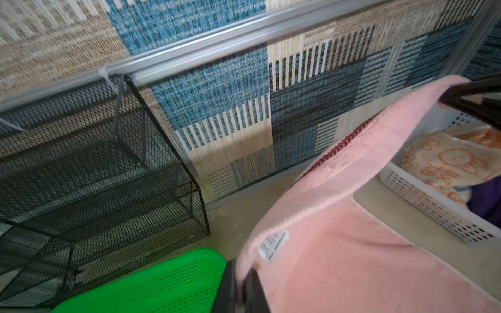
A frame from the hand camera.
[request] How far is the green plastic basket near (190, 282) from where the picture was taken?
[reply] Maybe 37.7 centimeters.
